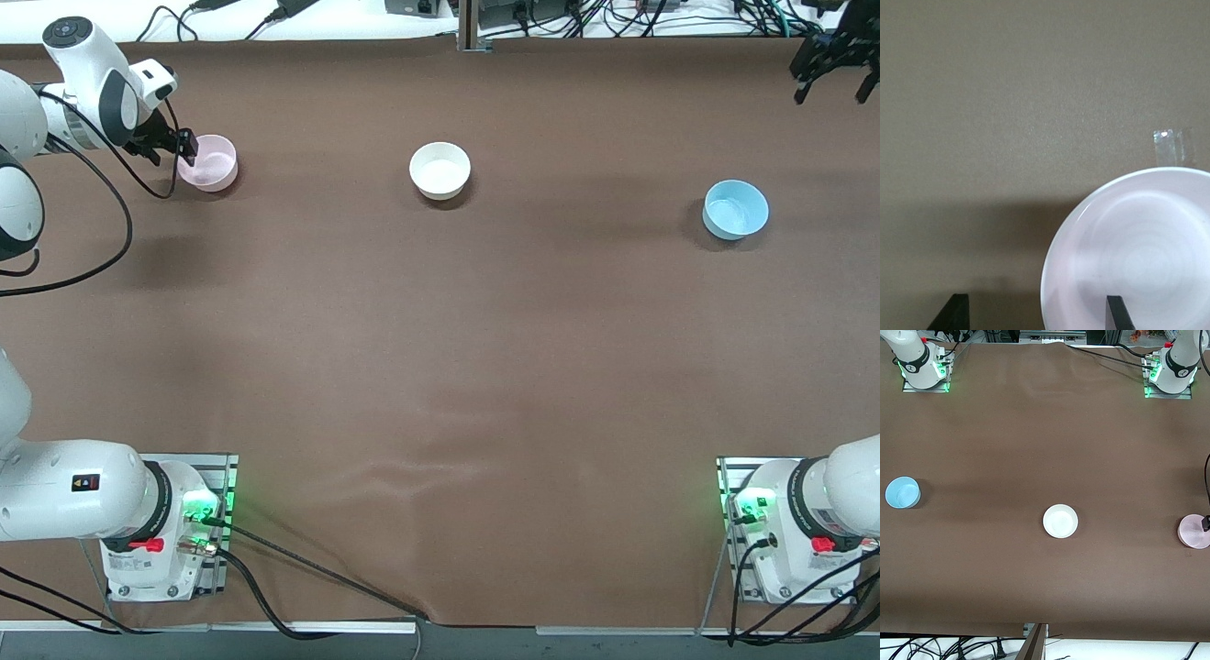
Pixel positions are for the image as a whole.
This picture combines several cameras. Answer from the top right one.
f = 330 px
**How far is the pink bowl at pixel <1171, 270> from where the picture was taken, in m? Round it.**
about 0.19 m

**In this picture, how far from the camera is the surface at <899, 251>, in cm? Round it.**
about 20 cm

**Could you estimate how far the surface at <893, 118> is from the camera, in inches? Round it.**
about 8 in

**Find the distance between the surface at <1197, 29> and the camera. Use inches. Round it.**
about 8 in

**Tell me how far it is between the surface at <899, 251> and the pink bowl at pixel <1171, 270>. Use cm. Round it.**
about 16 cm

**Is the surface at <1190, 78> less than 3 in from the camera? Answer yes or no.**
no

